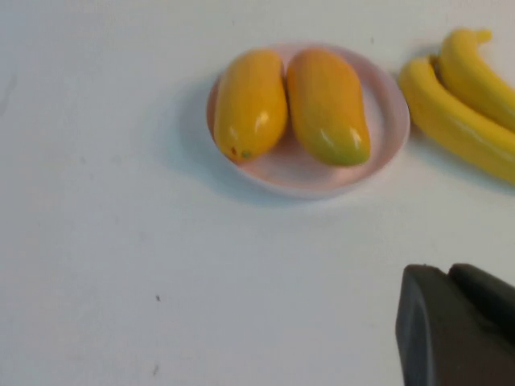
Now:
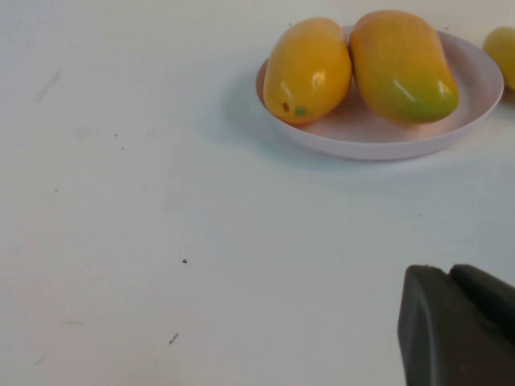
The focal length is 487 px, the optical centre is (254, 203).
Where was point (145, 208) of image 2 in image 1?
[117, 240]
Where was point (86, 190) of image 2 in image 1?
[63, 220]
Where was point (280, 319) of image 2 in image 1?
[232, 341]
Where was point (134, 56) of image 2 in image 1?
[86, 61]
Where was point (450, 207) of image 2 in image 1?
[359, 238]
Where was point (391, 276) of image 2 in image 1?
[313, 302]
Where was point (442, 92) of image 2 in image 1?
[358, 144]
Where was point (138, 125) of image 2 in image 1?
[101, 147]
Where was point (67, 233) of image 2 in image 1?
[53, 265]
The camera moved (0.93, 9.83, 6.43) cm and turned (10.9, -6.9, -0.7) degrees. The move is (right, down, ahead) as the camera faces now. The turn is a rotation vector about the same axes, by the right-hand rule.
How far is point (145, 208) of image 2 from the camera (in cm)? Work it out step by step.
Same point in image 1: (117, 240)
Lens distortion: small
Corrected for the turn = (117, 240) rotated by (-10.9, 6.9, 0.7) degrees = (174, 332)
Parallax in y = 332 - 208 = 124 px
Pixels from centre = 332 - 203 = 129 px
Depth = (focal length * move down - pixels from centre * move ahead) / parallax = (487 * 9.83 - 129 * 6.43) / 124 = (4787.21 - 829.47) / 124 = 3957.74 / 124 = 31.9 cm
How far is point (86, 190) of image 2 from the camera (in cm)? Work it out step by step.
Same point in image 1: (63, 220)
Lens distortion: small
Corrected for the turn = (63, 220) rotated by (-10.9, 6.9, 0.7) degrees = (124, 310)
Parallax in y = 310 - 190 = 120 px
Pixels from centre = 310 - 203 = 107 px
Depth = (focal length * move down - pixels from centre * move ahead) / parallax = (487 * 9.83 - 107 * 6.43) / 120 = (4787.21 - 688.01) / 120 = 4099.2 / 120 = 34.2 cm
